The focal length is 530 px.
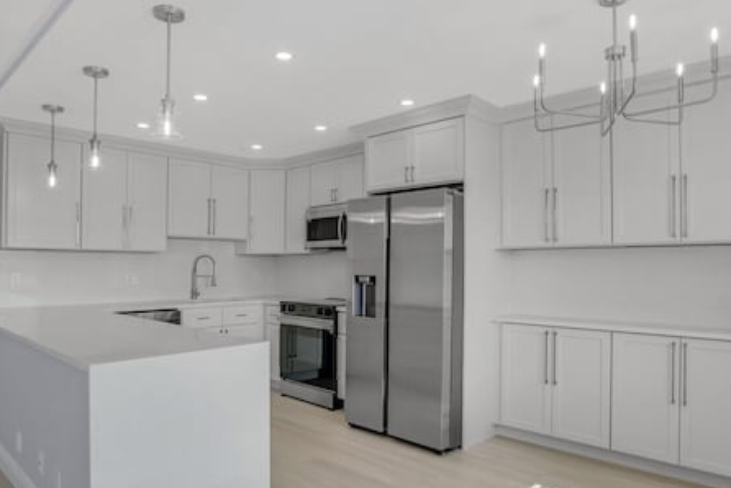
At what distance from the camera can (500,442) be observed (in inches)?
150

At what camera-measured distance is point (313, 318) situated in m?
4.89

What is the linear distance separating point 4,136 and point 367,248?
2997mm

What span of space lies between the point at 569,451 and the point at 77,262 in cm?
448

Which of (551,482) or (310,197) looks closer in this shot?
(551,482)

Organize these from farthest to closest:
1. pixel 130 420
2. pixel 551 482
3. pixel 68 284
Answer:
pixel 68 284 > pixel 551 482 > pixel 130 420

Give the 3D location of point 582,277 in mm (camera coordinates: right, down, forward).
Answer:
(1590, 252, 3884)

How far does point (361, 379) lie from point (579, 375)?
1.58m

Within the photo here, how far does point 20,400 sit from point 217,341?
4.32 ft

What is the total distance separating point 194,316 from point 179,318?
0.14 m

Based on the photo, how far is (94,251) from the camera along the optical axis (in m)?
4.93

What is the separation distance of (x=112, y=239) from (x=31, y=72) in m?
1.89

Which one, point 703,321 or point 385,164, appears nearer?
point 703,321

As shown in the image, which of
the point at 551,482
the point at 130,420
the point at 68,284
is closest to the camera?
the point at 130,420

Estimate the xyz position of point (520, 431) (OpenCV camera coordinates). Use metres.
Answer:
(1.15, 1.39, 3.86)

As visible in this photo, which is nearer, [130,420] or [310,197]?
[130,420]

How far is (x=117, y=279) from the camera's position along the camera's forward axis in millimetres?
5145

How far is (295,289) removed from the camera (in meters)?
6.03

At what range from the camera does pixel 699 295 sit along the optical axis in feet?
11.1

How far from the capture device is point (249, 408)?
2424 millimetres

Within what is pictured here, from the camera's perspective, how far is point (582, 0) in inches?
90.8

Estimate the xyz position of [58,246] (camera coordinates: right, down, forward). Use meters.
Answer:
(-2.57, 0.03, 4.43)

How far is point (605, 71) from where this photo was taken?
314 cm
